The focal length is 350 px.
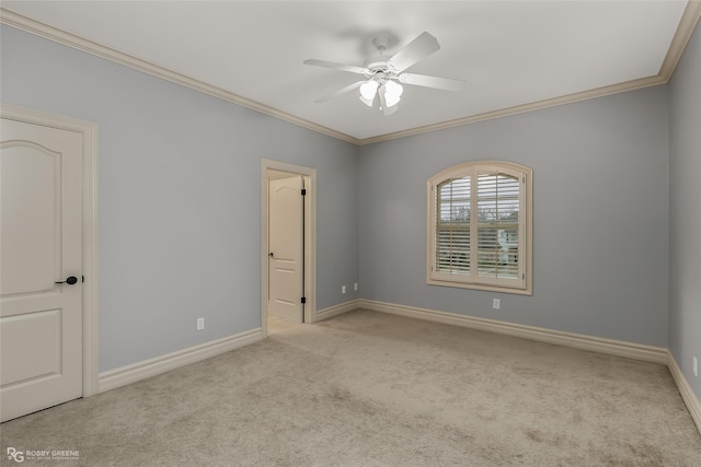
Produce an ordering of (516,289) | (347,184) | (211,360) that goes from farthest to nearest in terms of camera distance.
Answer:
(347,184), (516,289), (211,360)

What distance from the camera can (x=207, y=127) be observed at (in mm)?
3551

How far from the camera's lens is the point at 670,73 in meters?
3.18

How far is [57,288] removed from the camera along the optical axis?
8.52ft

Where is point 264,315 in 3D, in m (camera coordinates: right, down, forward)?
(-1.03, 0.98, 4.15)

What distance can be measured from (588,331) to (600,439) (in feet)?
6.24

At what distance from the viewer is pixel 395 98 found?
287cm

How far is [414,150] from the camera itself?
16.7 feet

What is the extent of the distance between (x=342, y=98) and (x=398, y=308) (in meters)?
3.11

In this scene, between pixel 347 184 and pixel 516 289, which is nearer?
pixel 516 289

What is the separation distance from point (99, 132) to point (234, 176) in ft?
4.21

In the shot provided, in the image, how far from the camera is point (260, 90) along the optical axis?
3652mm

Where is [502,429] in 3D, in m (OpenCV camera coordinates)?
(1.00, 1.29, 2.29)

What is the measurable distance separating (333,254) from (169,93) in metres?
2.94

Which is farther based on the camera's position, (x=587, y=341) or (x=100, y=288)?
(x=587, y=341)

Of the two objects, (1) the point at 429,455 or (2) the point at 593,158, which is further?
(2) the point at 593,158

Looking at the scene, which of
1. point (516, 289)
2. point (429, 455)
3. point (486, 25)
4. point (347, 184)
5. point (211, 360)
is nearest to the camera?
point (429, 455)

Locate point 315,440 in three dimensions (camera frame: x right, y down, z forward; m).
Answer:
(-0.22, 1.30, 2.17)

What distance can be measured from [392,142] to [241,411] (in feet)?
13.6

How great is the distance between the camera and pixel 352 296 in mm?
5586

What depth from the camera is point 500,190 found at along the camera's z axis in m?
4.35

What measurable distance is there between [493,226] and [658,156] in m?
1.69

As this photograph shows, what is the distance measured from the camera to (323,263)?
5.06 m
